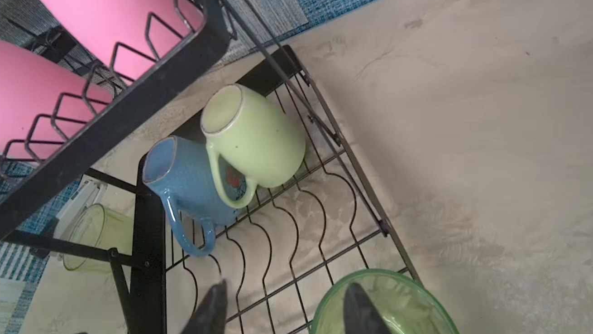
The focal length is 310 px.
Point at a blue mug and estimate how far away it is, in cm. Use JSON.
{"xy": [177, 171], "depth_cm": 31.6}
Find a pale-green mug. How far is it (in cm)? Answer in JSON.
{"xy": [249, 131], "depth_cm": 30.3}
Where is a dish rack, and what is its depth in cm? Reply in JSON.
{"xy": [312, 231], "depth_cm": 32.9}
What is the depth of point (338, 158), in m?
0.339
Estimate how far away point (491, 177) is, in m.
0.275
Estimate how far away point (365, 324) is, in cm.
7.7
